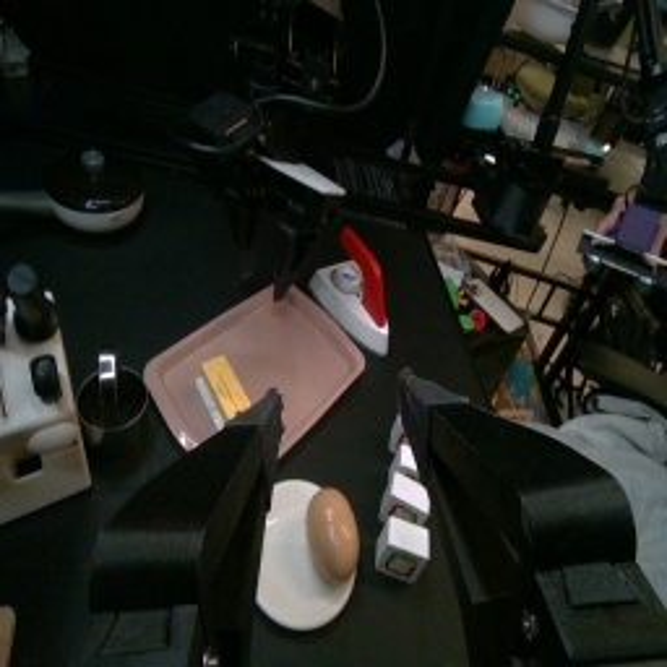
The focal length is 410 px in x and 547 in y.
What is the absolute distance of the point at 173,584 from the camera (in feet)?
0.225

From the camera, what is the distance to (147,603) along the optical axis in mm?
68

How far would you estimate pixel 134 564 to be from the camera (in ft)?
0.228

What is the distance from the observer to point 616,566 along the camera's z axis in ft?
0.236

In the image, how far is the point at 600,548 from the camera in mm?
72
